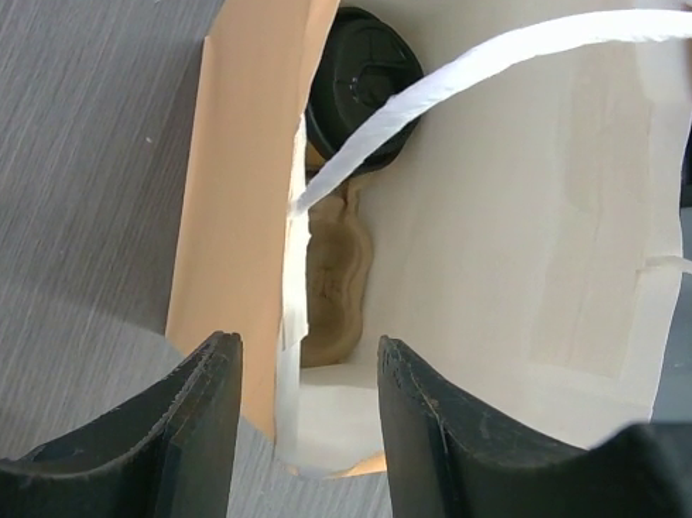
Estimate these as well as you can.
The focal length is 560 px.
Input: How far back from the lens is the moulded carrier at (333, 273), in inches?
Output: 14.8 in.
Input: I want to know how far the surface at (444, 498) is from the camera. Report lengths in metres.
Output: 0.073 m.
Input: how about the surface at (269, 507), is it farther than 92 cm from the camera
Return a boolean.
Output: False
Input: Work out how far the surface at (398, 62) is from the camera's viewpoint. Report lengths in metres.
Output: 0.316 m.
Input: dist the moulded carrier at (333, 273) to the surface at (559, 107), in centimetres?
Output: 17.9 cm.
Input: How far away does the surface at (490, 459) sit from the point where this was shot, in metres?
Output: 0.062 m.
